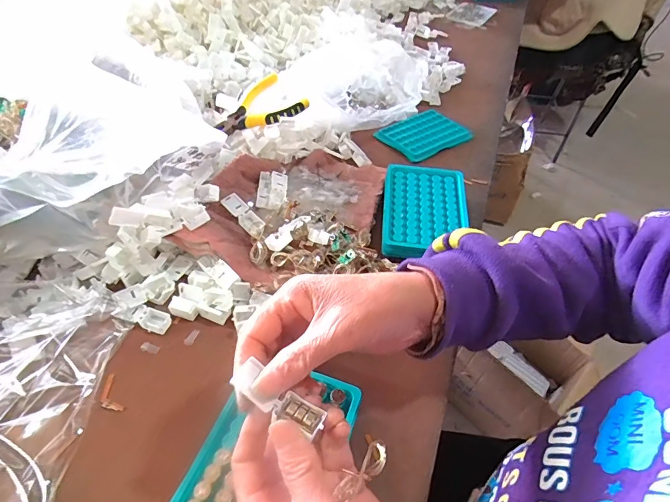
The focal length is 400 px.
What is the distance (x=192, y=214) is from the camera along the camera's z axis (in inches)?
16.79

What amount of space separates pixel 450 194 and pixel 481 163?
0.14m

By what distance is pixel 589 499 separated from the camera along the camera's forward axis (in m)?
0.22

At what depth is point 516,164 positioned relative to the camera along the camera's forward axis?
1.36 meters

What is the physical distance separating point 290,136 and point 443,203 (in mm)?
219

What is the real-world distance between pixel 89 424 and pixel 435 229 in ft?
1.25

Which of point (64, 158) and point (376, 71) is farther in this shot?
point (376, 71)

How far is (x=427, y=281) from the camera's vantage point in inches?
9.83

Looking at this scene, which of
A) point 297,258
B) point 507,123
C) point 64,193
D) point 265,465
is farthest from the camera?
point 507,123

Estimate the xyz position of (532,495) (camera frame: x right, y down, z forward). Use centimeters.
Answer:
(12.4, 15.3, 25.2)

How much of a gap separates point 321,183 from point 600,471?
40.6 centimetres

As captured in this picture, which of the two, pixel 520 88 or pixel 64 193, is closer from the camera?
pixel 64 193

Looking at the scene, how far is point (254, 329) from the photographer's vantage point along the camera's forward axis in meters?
0.24

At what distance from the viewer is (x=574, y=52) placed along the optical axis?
1532mm

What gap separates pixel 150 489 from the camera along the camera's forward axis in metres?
0.30

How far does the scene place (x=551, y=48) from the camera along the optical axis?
151.0 cm

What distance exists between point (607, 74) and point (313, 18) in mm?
1484

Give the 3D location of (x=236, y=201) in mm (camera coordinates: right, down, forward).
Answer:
(-112, -57, 457)

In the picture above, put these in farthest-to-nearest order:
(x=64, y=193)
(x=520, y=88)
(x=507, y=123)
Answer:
(x=520, y=88) > (x=507, y=123) > (x=64, y=193)

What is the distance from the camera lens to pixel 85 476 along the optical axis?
0.30 meters

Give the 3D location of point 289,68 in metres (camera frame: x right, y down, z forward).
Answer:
(-0.085, -0.340, 0.751)

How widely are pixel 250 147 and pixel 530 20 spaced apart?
1.39 metres

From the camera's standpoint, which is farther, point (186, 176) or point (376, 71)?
point (376, 71)
